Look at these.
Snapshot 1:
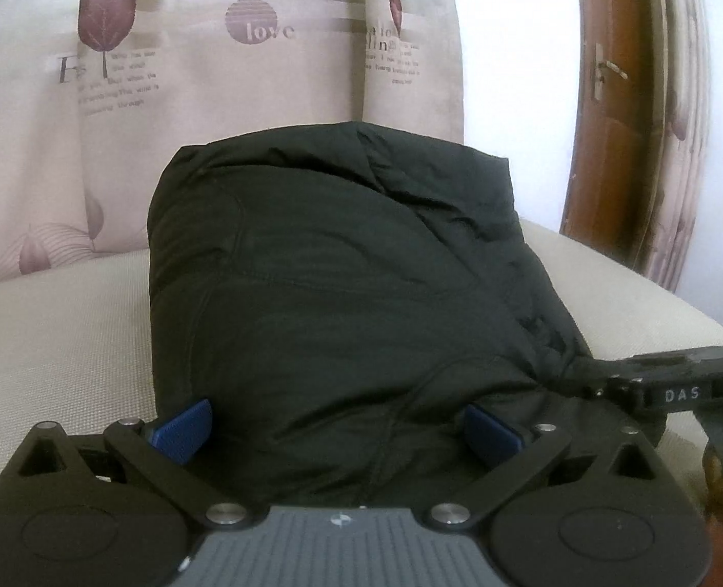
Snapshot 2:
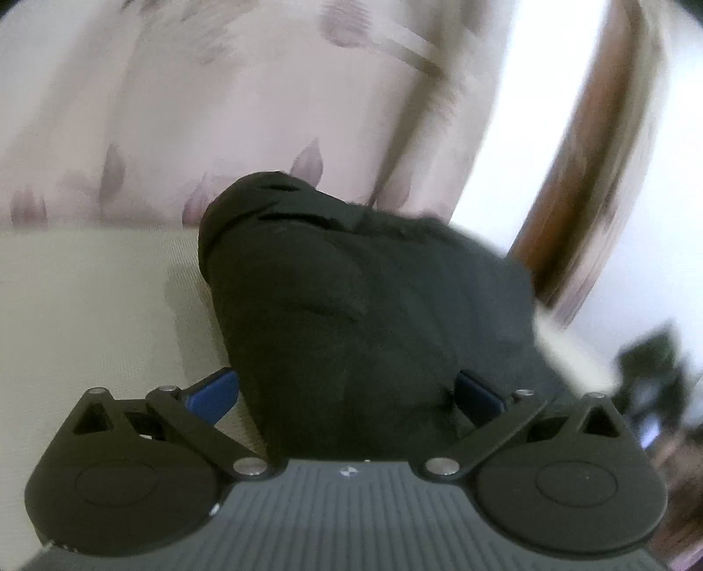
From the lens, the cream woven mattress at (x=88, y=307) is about 21 centimetres away.
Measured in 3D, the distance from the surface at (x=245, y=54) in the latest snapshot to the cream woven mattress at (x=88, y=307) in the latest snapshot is 33 centimetres.
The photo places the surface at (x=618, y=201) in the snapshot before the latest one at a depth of 105 centimetres.
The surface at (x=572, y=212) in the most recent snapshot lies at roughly 113 centimetres from the camera.
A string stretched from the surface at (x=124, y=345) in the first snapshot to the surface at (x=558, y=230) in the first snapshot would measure 102 centimetres.
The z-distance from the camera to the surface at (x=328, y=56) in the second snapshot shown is 37 centimetres.
